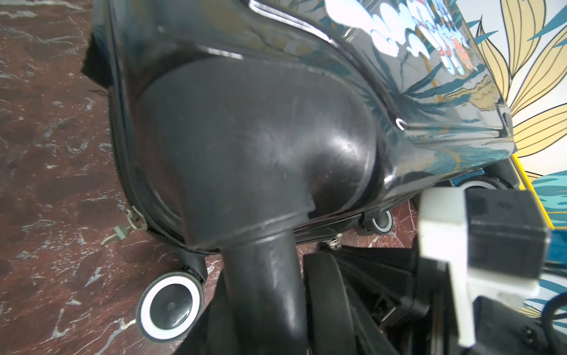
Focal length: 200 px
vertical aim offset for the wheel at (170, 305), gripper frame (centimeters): 8.9 down
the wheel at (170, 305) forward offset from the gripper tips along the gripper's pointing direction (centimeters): 4.8
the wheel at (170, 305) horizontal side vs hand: left
